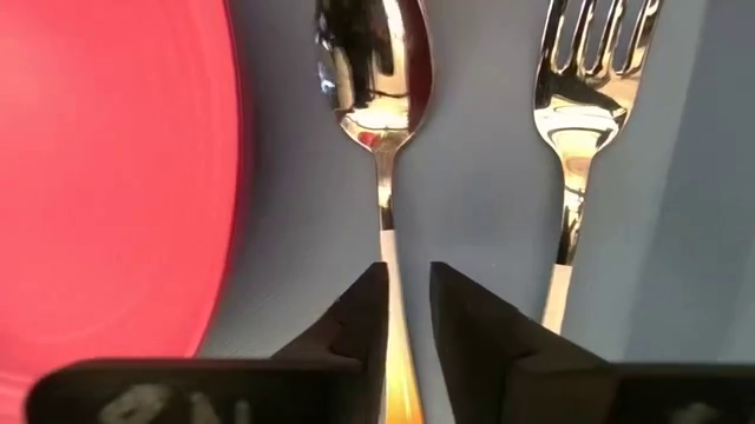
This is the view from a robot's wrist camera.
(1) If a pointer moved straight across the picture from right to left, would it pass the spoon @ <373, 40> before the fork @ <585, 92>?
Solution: no
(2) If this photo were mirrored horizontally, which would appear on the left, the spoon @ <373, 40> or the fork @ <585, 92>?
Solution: the fork
